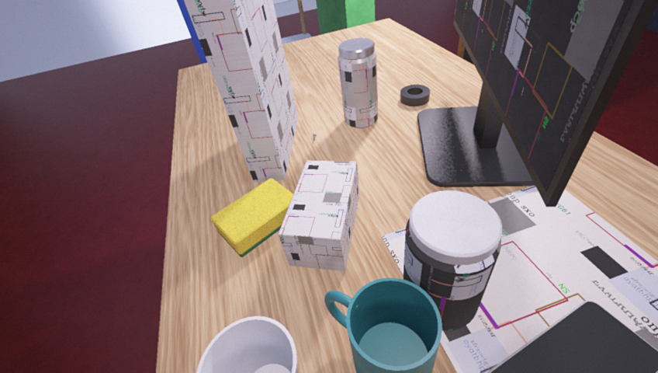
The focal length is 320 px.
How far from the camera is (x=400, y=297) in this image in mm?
312

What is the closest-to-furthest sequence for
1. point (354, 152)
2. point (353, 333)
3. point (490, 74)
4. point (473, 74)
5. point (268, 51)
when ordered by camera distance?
1. point (353, 333)
2. point (490, 74)
3. point (268, 51)
4. point (354, 152)
5. point (473, 74)

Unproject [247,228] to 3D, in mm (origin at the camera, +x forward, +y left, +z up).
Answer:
(441, 111, -57)

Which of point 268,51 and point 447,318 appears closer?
point 447,318

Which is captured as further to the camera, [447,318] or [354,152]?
[354,152]

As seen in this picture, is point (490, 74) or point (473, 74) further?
point (473, 74)

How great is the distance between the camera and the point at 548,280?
36.8 cm

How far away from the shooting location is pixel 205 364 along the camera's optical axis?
0.908ft

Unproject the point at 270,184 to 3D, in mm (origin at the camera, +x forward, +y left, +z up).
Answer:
(503, 91, 3)

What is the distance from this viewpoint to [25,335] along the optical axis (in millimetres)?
1324

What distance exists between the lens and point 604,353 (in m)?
0.301

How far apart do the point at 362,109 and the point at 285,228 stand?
0.314 m

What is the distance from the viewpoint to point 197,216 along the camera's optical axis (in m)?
0.519

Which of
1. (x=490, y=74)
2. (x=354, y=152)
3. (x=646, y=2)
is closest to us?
(x=646, y=2)

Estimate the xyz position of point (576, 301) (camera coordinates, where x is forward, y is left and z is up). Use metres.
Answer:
(0.347, -0.264, -0.123)

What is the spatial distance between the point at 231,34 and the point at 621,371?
0.527 m

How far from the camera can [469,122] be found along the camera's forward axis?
592 mm

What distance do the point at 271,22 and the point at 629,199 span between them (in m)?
0.582

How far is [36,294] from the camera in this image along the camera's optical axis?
1469mm

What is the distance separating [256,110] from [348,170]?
15.7 cm

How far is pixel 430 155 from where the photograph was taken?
53.7 cm

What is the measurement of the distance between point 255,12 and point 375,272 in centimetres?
38.6

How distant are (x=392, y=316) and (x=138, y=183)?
81.06 inches
